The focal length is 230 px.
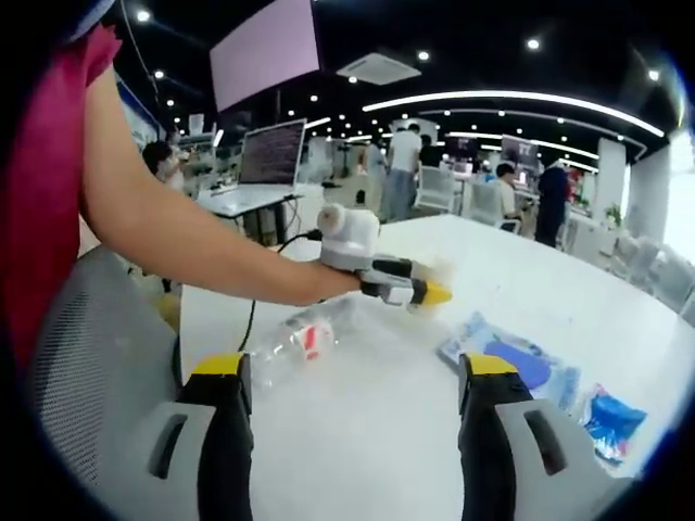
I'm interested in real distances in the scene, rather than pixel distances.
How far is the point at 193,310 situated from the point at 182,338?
77 mm

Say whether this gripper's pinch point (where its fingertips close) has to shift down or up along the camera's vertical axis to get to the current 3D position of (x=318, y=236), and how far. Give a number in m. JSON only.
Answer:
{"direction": "up", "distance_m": 0.079}

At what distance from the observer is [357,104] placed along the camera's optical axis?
174.48 inches

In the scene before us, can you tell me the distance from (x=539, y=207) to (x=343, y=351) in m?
2.799

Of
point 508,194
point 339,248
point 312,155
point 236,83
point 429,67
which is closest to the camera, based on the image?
point 339,248

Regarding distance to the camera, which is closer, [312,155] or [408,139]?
[408,139]

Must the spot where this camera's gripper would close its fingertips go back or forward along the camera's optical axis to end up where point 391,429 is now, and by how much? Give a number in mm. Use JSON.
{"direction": "forward", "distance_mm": 54}

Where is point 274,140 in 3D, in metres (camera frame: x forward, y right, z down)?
(0.700, -0.272, -0.402)

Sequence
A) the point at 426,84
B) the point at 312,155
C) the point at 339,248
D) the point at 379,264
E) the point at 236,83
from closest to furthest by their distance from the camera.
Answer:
the point at 339,248 < the point at 379,264 < the point at 236,83 < the point at 426,84 < the point at 312,155

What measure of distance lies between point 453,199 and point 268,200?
2.571 m

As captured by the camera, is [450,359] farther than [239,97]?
No

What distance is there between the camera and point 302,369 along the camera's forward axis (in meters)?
0.257

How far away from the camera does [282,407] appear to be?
0.663 feet

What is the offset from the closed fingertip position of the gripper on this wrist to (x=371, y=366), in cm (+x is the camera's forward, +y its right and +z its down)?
(13.8, 1.3, 8.4)

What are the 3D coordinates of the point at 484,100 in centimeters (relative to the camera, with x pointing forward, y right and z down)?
(353.8, 287.9, -338.0)

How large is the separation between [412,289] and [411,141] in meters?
3.209

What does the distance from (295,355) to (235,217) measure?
16.17 inches

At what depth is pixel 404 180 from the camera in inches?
120.86

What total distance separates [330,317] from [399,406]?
5.58 inches

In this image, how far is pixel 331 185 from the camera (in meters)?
5.177

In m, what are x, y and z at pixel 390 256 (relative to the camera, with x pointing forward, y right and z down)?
(0.354, 0.059, 0.002)

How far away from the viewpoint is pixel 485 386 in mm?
72

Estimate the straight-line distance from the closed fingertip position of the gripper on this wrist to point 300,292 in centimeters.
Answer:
14.3

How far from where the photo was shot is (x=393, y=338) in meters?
0.314

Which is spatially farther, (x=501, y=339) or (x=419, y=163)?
(x=419, y=163)

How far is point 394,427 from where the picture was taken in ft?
0.602

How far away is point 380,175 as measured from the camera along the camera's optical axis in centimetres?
394.5
